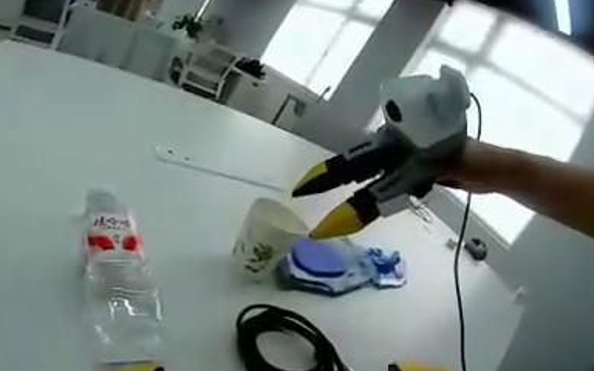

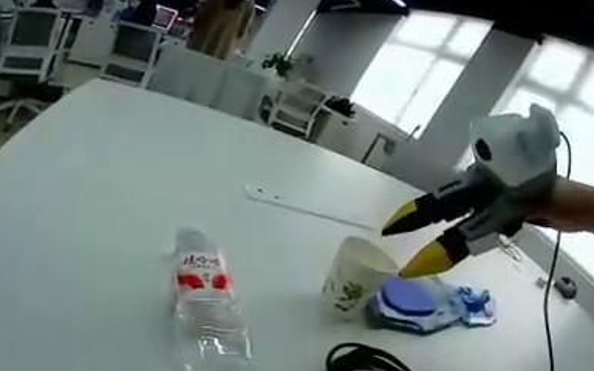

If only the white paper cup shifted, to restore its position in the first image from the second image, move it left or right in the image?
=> left
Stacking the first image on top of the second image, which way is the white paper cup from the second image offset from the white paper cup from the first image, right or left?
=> right
